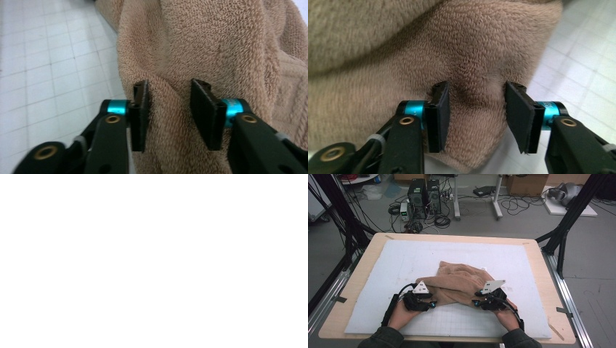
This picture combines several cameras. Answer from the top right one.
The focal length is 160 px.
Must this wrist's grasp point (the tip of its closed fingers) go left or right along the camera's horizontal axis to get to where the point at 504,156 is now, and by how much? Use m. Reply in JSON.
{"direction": "right", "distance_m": 0.018}

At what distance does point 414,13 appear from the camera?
3.44 inches

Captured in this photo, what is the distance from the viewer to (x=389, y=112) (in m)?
0.090

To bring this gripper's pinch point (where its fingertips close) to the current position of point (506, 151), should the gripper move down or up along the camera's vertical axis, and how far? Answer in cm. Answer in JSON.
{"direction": "down", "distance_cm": 3.5}

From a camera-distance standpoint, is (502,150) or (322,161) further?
(502,150)

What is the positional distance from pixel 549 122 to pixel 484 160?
0.141ft

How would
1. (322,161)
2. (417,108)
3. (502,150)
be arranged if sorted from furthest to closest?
(502,150), (417,108), (322,161)

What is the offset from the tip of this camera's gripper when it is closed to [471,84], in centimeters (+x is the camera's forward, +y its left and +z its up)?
(-2.0, 0.4, 0.9)

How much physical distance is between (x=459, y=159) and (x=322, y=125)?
7.6 centimetres

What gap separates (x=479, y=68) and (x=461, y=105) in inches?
0.97

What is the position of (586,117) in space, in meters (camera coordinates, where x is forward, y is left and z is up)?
(0.113, -0.090, -0.022)

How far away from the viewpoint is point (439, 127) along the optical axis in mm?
73

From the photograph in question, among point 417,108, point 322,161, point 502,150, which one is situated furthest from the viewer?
point 502,150

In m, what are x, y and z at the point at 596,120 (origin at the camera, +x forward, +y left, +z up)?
(0.112, -0.097, -0.024)

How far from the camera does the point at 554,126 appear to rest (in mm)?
68

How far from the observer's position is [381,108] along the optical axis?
0.296ft

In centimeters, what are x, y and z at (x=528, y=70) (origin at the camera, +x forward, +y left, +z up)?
(10.0, -4.2, 1.0)

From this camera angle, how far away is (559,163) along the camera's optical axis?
6.5cm

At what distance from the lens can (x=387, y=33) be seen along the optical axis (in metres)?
0.088

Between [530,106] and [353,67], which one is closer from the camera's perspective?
[530,106]

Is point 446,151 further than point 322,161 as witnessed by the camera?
Yes

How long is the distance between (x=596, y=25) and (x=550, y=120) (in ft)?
0.449

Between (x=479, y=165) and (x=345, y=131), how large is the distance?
77mm

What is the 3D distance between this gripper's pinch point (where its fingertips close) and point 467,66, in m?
0.029

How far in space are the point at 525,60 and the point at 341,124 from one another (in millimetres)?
113

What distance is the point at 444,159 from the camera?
83 millimetres

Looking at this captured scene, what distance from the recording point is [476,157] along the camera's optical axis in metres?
0.083
